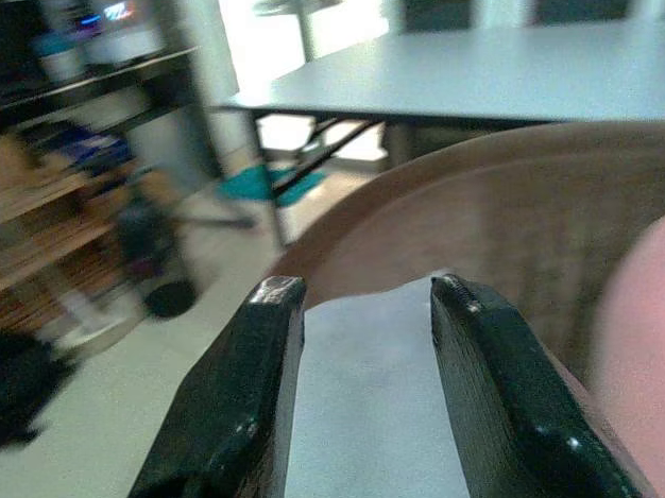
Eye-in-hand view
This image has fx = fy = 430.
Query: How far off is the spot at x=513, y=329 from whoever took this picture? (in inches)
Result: about 2.8 inches
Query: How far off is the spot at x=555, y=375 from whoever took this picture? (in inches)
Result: about 2.5 inches
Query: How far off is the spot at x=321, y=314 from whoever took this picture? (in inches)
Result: about 16.7 inches
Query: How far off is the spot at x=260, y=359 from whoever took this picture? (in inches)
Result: about 2.6 inches
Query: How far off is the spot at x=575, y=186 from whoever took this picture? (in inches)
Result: about 18.9 inches
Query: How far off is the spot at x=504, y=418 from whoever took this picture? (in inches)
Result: about 2.4 inches
